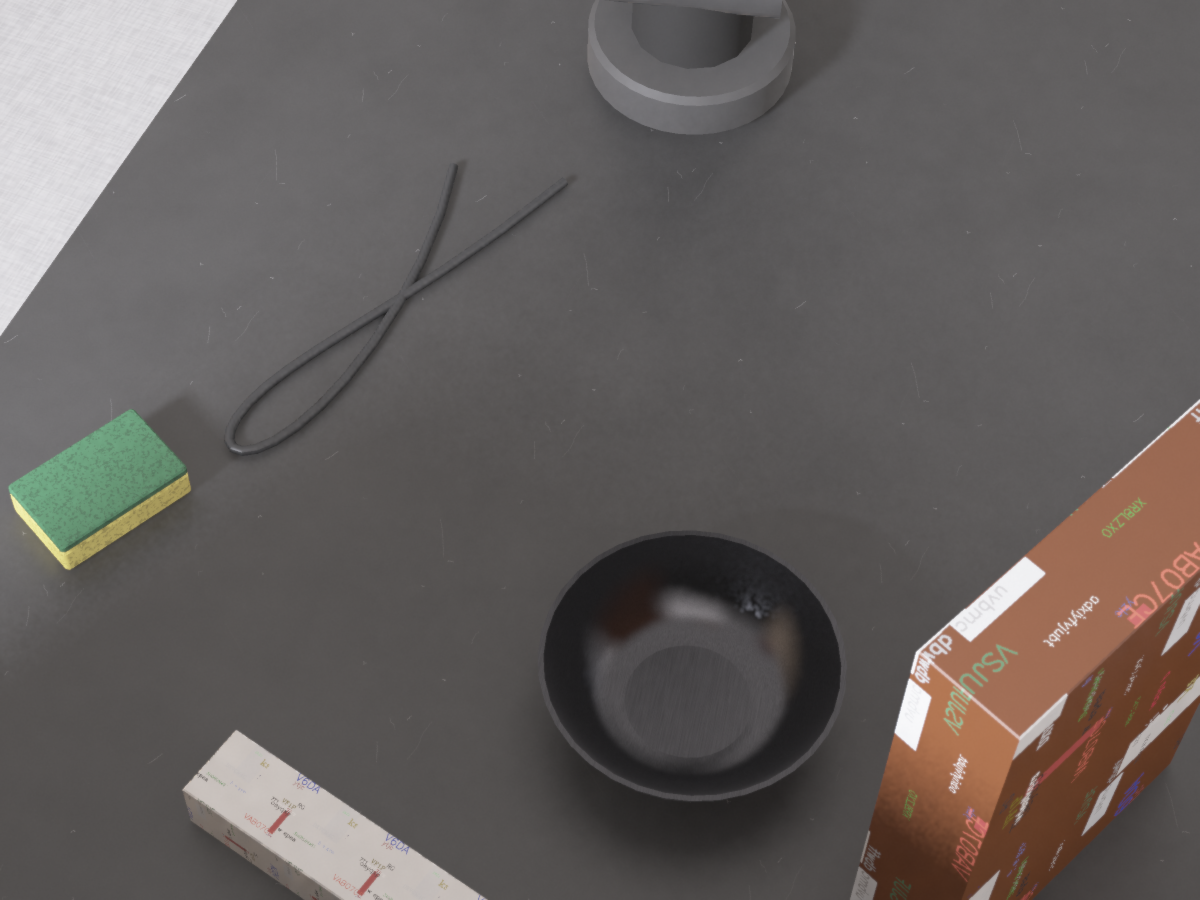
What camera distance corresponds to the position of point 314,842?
47.07 inches

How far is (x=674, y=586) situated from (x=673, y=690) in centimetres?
5.8

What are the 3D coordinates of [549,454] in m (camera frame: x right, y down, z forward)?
(-0.030, 0.003, 1.380)

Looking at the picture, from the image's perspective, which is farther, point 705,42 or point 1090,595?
point 705,42

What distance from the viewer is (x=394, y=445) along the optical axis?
4.530 feet

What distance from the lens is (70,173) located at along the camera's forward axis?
8.495 ft

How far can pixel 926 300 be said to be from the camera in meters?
1.451

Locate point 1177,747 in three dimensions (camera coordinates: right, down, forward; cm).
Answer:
(30.7, 15.8, 125.7)

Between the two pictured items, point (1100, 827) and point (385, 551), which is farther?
point (385, 551)

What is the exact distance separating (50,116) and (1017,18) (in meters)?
1.379

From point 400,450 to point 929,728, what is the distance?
46.7 centimetres

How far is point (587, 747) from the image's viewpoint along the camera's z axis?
1.238 m

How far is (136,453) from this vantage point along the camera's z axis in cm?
134.3

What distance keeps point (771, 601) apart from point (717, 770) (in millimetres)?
100

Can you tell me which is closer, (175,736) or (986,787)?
(986,787)

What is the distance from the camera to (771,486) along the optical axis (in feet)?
4.496

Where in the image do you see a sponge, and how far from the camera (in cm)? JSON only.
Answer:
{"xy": [100, 488], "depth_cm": 132.9}

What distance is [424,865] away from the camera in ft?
3.904
